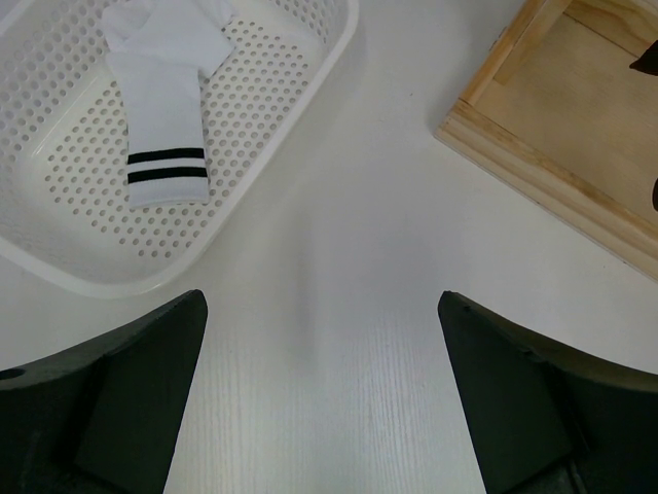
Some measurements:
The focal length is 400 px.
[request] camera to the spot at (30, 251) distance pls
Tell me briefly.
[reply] Looks like 0.287 meters.
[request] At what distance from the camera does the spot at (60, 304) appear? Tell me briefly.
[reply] It's about 0.357 meters away.
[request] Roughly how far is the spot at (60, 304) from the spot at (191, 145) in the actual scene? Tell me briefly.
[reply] Somewhere around 0.186 meters.
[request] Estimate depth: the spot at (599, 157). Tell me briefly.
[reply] 0.419 meters or so.
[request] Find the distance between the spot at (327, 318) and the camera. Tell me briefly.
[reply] Estimated at 0.370 meters.
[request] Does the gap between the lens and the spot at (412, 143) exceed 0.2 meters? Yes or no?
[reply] Yes.
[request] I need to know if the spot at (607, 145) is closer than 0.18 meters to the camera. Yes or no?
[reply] No.
